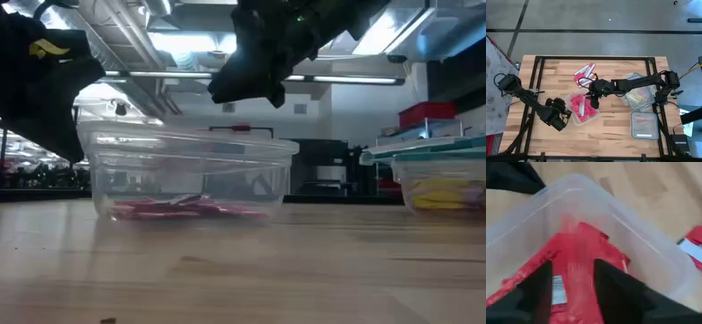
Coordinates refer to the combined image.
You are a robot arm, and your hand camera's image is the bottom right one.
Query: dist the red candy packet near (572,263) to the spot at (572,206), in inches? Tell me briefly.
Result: Looks like 3.1 inches.
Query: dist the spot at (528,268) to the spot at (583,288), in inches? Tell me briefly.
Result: Looks like 2.8 inches.
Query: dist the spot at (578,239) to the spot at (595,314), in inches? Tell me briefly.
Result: Looks like 3.6 inches.
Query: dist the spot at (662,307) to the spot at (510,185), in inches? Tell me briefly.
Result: Looks like 8.4 inches.
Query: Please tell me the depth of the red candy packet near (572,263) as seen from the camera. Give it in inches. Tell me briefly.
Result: Close to 9.7 inches.
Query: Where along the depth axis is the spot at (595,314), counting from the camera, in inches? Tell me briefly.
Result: 8.6 inches.
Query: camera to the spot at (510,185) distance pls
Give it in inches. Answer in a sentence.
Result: It's 8.8 inches away.
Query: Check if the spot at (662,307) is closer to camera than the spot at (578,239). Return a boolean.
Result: true
